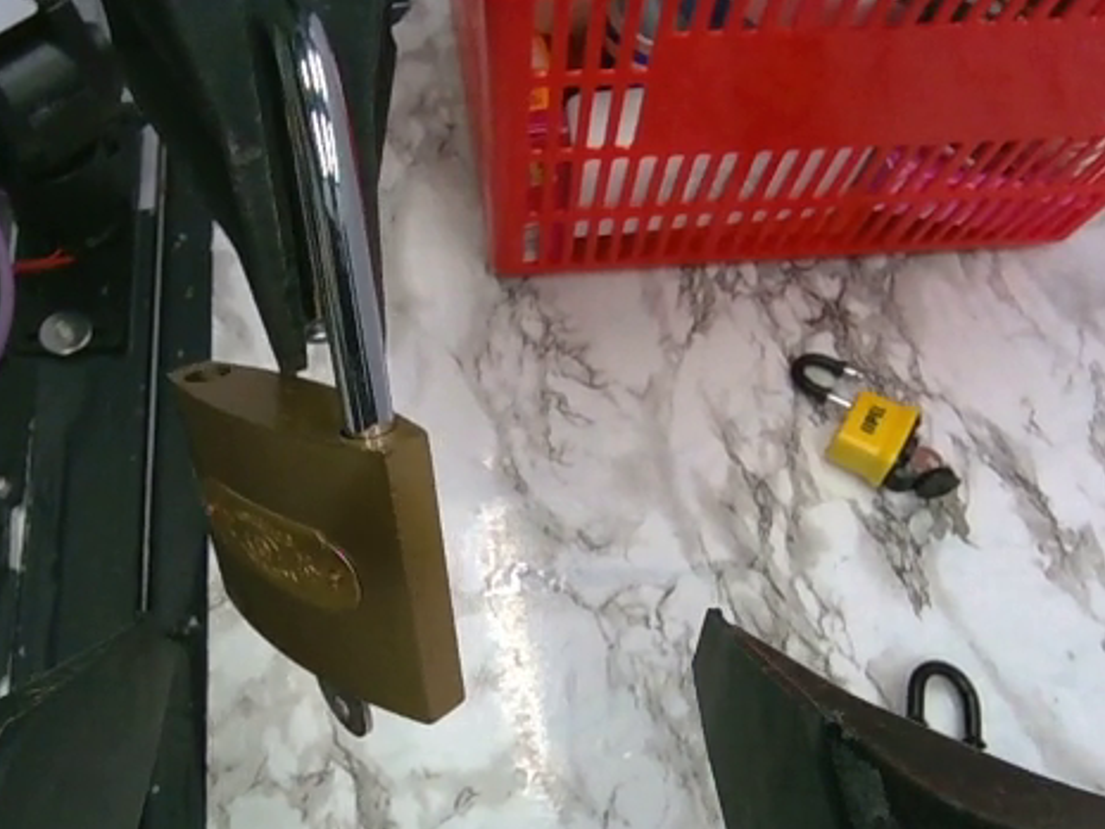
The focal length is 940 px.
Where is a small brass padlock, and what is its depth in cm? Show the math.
Pixel: (873, 443)
Edges: (796, 386), (956, 485)
Apparent span = √((956 - 796)² + (485 - 386)²) = 188 px
True span ≈ 10.4 cm
Depth = focal length · true span / apparent span = 940 · 10.4 / 188 = 52.0 cm
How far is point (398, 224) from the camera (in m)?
0.595
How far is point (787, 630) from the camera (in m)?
0.491
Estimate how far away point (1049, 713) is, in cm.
47.8
